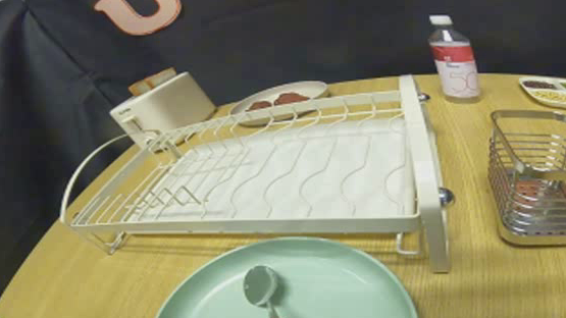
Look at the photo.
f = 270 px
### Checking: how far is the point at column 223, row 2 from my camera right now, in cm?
72.2 centimetres

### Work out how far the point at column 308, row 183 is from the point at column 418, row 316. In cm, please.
21.3 centimetres

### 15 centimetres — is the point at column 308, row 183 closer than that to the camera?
no

